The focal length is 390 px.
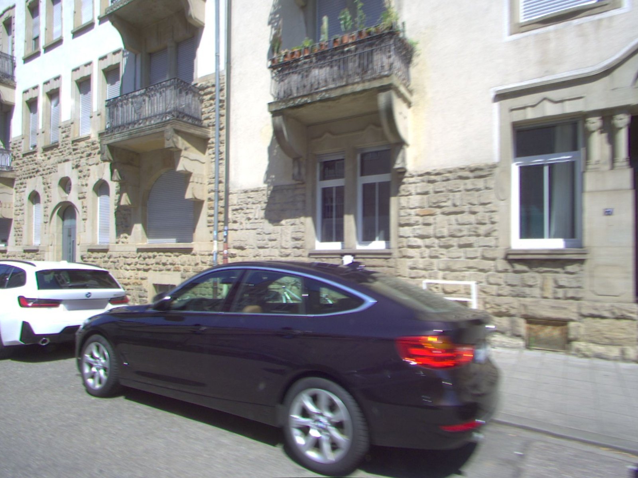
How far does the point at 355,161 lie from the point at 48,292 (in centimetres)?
580

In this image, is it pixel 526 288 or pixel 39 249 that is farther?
pixel 39 249

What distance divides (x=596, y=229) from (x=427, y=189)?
2659 mm

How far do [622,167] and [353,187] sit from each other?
14.4ft

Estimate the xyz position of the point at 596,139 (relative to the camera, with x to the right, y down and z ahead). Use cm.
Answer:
(423, -146, 600)

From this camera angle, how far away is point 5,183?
50.9ft

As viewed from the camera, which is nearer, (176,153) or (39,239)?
(176,153)

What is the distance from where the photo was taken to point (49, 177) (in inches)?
565

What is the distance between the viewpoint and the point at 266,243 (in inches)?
359

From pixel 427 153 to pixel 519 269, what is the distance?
252cm

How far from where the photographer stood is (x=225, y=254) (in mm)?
9571

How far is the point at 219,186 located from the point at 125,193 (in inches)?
133

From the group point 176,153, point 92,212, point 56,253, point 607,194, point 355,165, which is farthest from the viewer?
point 56,253

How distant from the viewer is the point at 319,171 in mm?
8727

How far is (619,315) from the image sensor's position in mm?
5662

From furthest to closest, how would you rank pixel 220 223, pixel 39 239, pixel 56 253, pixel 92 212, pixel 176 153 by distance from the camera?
pixel 39 239 > pixel 56 253 > pixel 92 212 > pixel 176 153 > pixel 220 223

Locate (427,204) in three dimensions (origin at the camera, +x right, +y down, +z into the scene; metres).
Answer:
(1.99, -0.60, 7.21)

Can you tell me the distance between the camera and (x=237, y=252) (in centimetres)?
954

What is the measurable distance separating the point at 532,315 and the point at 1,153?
62.3 feet

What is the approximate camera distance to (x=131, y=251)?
11.6m

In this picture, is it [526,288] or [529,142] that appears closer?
[526,288]

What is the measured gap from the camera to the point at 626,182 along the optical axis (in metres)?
5.73

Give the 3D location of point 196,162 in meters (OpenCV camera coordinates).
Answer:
(-3.11, -1.88, 9.99)
